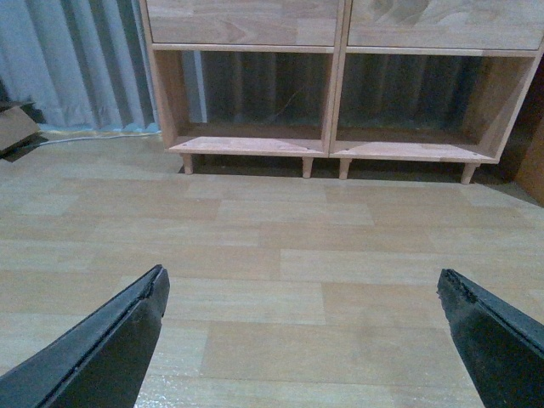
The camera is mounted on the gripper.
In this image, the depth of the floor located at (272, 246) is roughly ninety-five centimetres.
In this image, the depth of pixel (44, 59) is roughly one hundred fifty-two centimetres.
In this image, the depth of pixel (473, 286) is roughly nine centimetres.
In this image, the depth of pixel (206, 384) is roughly sixty-one centimetres.
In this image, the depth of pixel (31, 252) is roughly ninety-one centimetres.
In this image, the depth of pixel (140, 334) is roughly eight centimetres.
